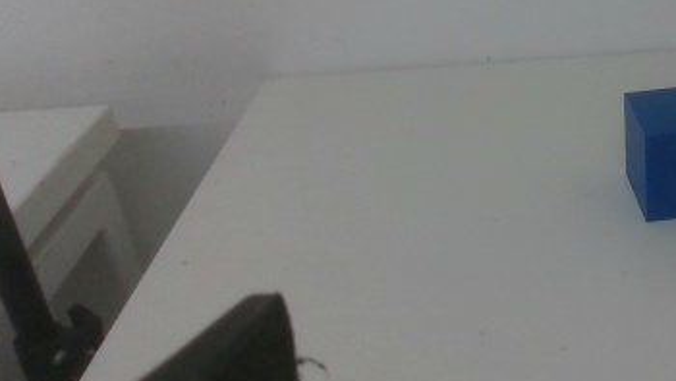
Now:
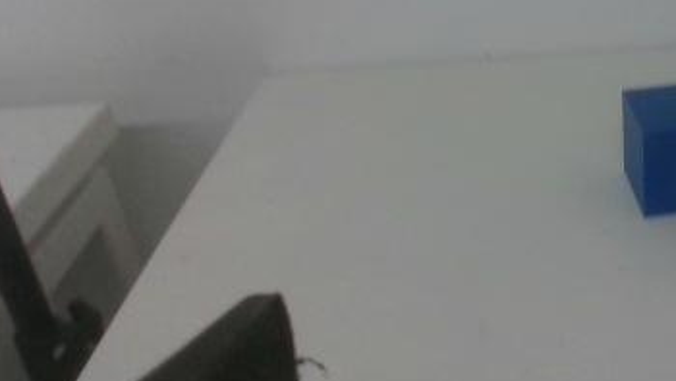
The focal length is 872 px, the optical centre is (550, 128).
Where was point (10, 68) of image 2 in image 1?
[12, 72]
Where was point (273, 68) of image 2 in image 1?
[274, 71]
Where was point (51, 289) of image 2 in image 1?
[51, 294]
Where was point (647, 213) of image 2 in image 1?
[649, 217]
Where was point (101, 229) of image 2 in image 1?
[102, 233]
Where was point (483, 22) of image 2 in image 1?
[485, 25]
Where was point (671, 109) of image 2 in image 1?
[673, 112]
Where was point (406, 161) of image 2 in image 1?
[407, 164]
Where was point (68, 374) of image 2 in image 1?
[67, 380]
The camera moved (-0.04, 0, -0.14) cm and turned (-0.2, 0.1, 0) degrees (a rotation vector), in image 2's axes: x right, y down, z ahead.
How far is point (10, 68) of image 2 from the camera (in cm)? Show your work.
Match in image 1: (12, 72)
Lens distortion: small
Corrected for the turn = (12, 72) rotated by (0.2, -0.1, 0) degrees = (10, 69)
Parallax in y = 69 - 68 = 1 px, too small to triangulate
Depth ~ 66.3 cm
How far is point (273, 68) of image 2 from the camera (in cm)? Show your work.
Match in image 1: (274, 71)
Lens distortion: small
Corrected for the turn = (274, 71) rotated by (0.2, -0.1, 0) degrees = (272, 68)
Parallax in x = 272 - 273 = -1 px, too small to triangulate
Depth ~ 66.2 cm
